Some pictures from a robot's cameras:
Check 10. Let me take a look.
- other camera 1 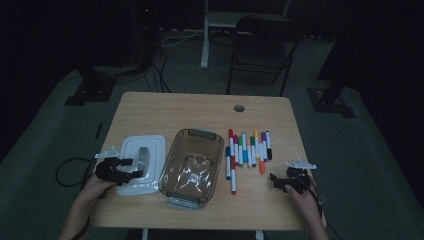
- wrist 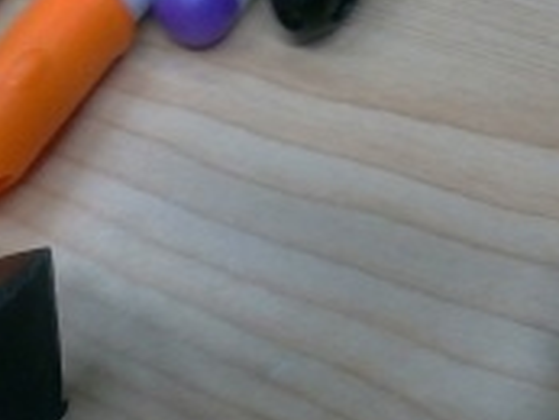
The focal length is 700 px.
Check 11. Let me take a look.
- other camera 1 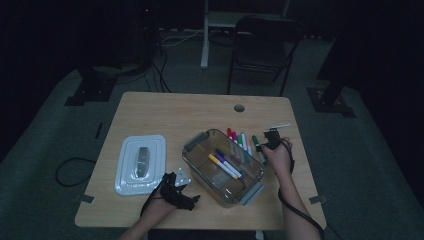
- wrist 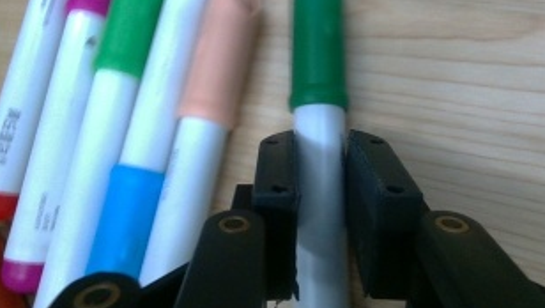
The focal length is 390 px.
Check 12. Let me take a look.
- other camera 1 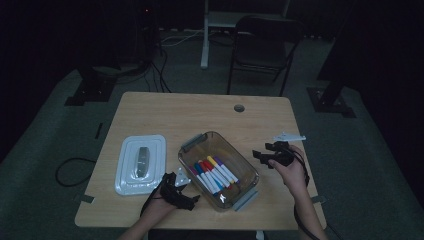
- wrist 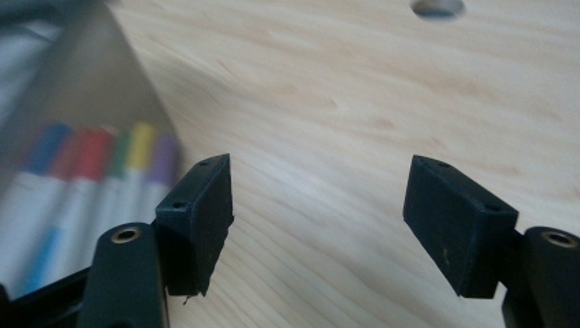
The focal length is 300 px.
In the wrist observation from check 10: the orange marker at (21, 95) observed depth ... 0.11 m
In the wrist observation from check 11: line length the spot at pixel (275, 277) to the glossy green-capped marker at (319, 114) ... 0.04 m
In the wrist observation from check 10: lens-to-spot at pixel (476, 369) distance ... 0.10 m
